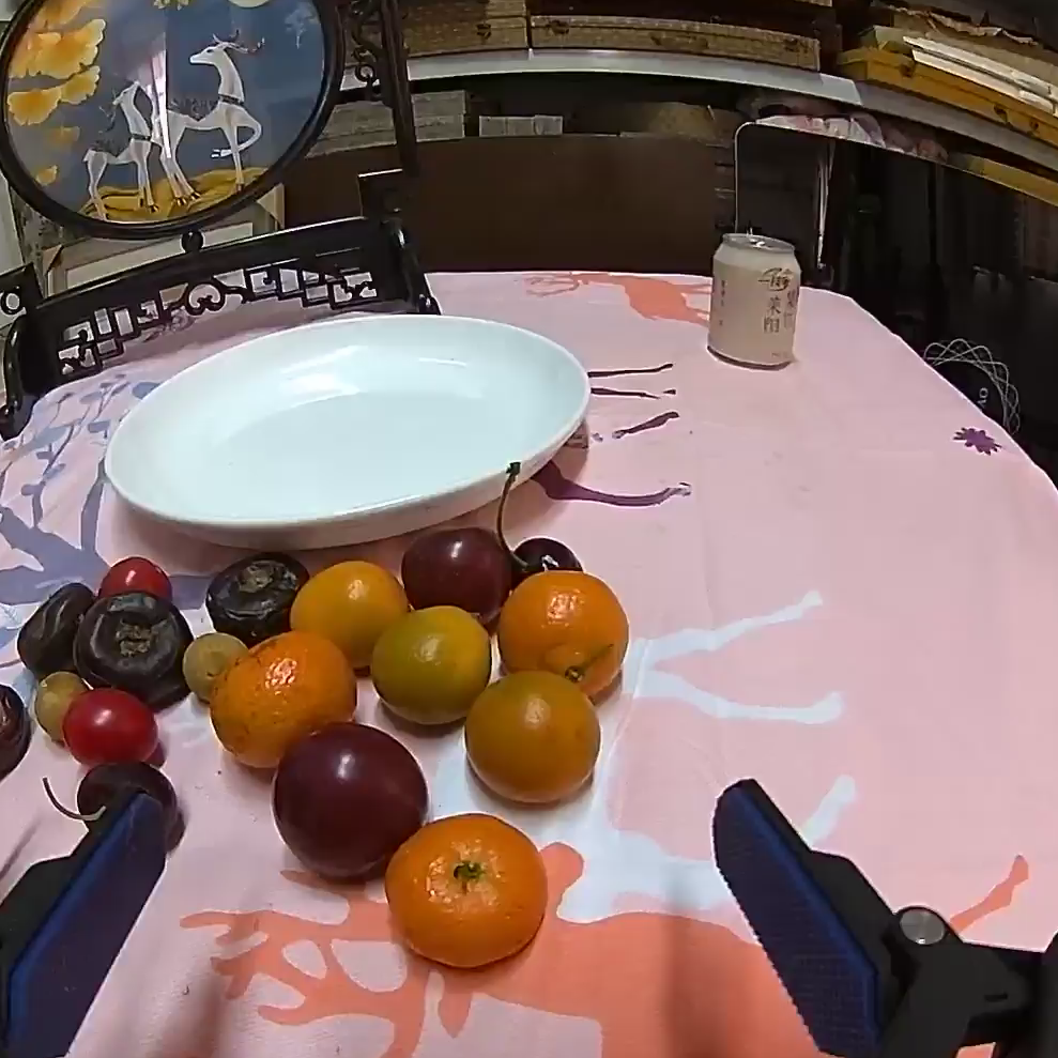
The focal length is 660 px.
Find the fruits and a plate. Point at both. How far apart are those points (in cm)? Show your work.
Fruits: at (346, 675), depth ~ 18.9 cm
Plate: at (346, 431), depth ~ 35.7 cm
Difference across the image ~ 12.0 cm
Depth difference = 35.7 - 18.9 = 16.8 cm
Straight-line distance = sqrt(difference across the image**2 + depth difference**2) = sqrt(12.0**2 + 16.8**2) = 20.6 cm
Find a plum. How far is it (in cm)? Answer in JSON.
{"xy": [349, 801], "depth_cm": 15.3}
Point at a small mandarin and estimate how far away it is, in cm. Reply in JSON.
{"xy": [468, 887], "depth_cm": 13.7}
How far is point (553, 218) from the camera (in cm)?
104.2
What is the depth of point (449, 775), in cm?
19.1
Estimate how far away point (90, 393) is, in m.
0.484
